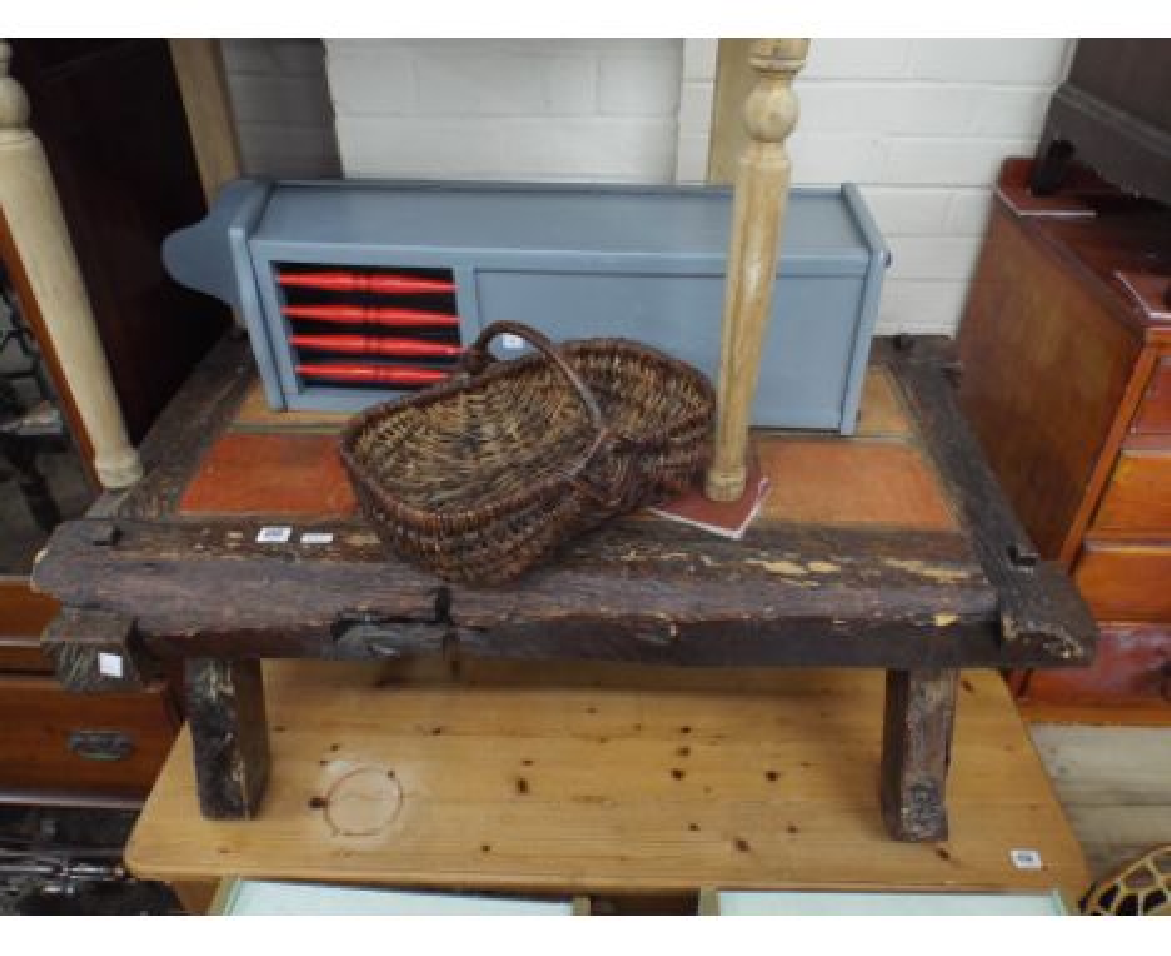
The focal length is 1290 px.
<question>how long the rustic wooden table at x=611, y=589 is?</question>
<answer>About 1081 mm.</answer>
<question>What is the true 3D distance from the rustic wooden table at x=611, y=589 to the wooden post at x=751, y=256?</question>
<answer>About 358 mm.</answer>
